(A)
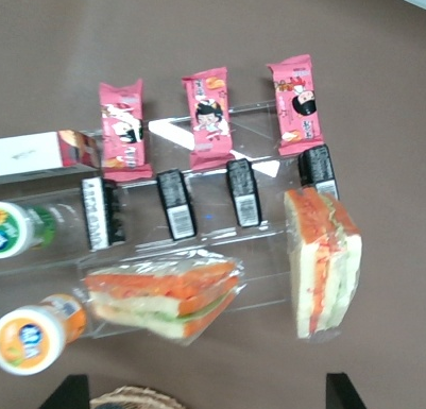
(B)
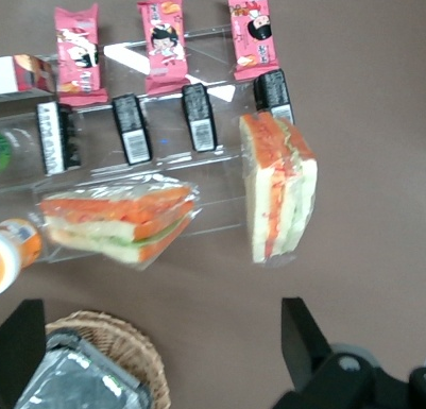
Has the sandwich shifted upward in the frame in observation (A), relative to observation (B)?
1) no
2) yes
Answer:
1
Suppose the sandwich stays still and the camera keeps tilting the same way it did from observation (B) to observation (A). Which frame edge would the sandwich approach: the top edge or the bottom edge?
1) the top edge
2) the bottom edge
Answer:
2
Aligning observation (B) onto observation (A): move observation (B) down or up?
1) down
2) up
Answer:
1
